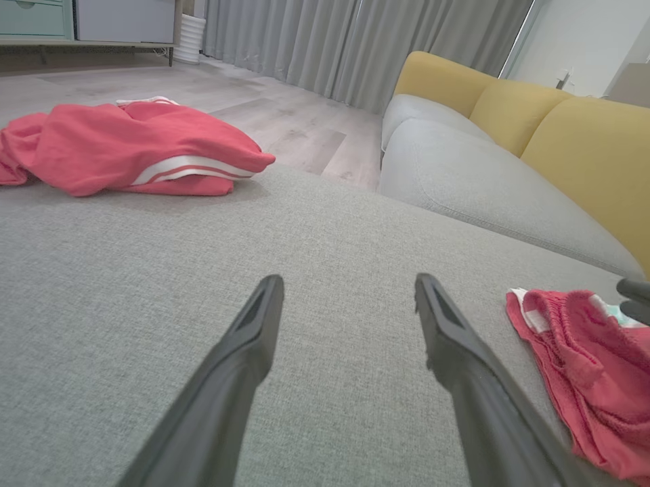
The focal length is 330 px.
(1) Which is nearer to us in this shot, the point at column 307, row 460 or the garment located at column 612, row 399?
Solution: the point at column 307, row 460
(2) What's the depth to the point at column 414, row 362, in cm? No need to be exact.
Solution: 21 cm
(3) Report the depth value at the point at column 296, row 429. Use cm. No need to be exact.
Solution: 17 cm
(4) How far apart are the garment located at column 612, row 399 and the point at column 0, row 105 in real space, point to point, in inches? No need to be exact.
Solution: 74 in
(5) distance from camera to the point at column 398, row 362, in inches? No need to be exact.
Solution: 8 in
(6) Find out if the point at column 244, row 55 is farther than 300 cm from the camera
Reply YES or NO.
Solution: YES
